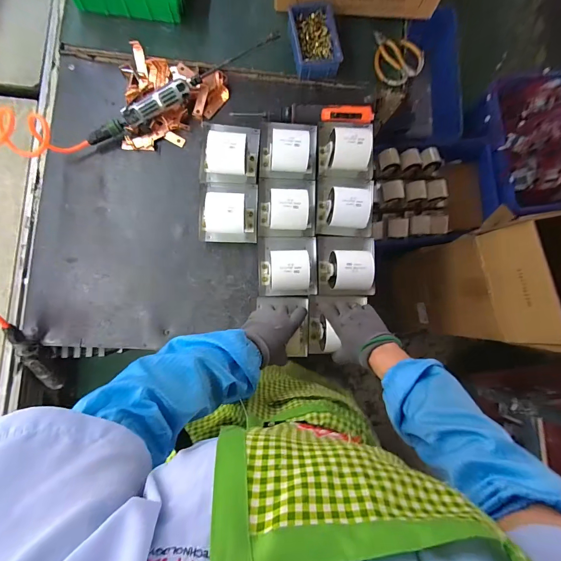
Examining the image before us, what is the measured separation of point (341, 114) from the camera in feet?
2.183

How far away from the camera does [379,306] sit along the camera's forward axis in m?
1.460

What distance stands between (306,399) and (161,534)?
0.333 meters

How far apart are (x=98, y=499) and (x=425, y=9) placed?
994 millimetres

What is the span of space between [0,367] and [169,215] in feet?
1.500

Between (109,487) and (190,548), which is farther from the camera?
(109,487)

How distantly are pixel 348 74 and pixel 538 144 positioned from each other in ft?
3.405

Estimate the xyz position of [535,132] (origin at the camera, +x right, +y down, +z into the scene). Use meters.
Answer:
(1.040, -0.604, 1.279)

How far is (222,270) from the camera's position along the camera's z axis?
0.668 metres

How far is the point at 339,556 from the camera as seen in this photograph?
6.60 inches

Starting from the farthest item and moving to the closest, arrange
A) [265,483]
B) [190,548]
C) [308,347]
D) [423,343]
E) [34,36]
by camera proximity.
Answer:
[423,343] → [34,36] → [308,347] → [265,483] → [190,548]

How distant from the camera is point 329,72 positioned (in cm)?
68.8

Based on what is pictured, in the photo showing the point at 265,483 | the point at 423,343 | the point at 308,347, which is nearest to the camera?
the point at 265,483

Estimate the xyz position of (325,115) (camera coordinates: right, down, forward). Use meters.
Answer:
(0.096, -0.348, 0.663)

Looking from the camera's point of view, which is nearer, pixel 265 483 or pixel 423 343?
pixel 265 483

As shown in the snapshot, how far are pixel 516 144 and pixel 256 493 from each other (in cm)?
166.0

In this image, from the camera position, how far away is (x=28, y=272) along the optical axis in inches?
25.60

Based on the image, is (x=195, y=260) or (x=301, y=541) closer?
(x=301, y=541)

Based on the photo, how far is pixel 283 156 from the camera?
60.3 centimetres

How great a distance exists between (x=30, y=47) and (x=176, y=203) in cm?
48.3

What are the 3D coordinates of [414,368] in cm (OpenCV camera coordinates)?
(18.6, 12.1, 43.3)

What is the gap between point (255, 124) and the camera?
26.99 inches

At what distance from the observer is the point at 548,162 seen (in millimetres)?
1258
